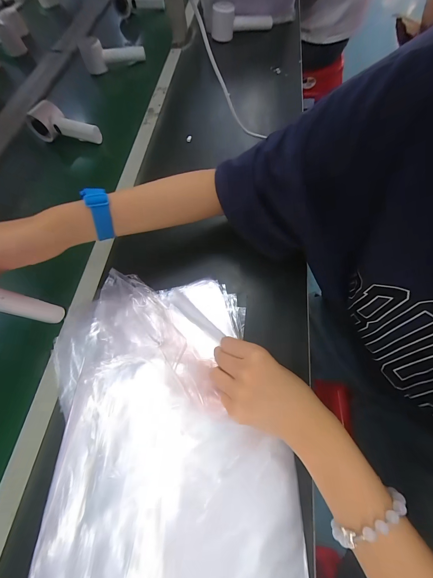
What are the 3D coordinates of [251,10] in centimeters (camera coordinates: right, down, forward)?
(8.7, -69.0, 60.1)

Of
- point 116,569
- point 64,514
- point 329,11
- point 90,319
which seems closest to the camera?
point 116,569

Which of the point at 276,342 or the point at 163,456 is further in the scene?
the point at 276,342

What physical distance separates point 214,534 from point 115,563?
0.089 metres

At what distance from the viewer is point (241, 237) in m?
0.342

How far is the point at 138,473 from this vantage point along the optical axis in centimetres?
23.7

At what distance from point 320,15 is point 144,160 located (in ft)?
2.681

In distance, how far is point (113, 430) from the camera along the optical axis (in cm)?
25.7

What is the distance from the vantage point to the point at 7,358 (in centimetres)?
44.5

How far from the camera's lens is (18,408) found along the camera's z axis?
0.441 m

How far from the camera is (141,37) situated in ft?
2.761

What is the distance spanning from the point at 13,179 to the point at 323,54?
1.113 m

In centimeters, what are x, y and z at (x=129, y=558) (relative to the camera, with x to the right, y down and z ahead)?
(-7.6, 23.6, 21.2)

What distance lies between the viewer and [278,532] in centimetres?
23.0

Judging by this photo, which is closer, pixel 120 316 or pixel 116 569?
pixel 116 569

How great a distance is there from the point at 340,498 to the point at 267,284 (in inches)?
9.44

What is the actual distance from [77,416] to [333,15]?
1297mm

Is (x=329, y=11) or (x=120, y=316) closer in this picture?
(x=120, y=316)

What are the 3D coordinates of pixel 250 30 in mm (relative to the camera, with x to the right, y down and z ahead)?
(87, -654, 616)

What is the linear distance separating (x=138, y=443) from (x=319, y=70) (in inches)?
50.88

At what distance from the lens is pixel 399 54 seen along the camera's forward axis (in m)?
0.156

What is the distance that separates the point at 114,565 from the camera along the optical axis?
0.215 m

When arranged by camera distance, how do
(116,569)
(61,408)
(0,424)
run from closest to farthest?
(116,569), (61,408), (0,424)
